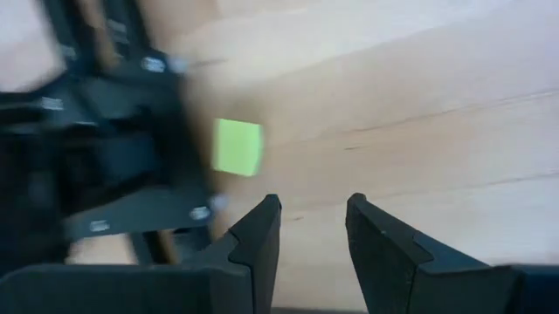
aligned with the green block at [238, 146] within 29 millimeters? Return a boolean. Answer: false
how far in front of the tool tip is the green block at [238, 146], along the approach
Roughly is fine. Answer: approx. 85 millimeters
